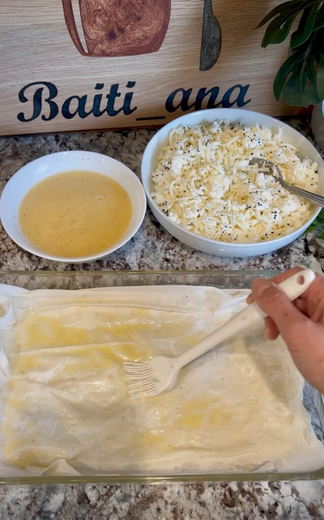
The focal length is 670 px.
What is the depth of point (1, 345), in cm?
60.4
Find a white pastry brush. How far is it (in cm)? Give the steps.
Location: (171, 367)
Endpoints: (129, 390), (315, 275)
Apparent size = sqrt((315 - 129)^2 + (390 - 275)^2) = 219 px
Physical size: about 19.5 cm
Distance from the camera = focal length * physical size / apparent size = 670 * 19.5 / 219 = 59.7 cm
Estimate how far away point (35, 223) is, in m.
0.672
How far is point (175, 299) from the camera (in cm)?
63.7
